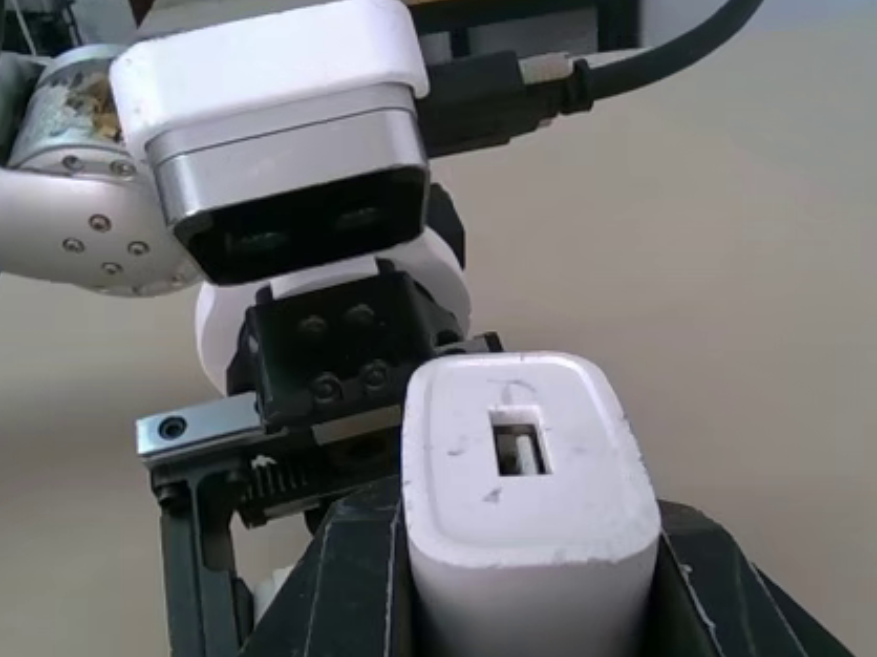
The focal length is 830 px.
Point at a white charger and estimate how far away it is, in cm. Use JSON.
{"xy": [521, 563], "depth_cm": 6.8}
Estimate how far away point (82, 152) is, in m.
0.21
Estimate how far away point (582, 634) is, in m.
0.07
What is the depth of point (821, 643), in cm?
6.5
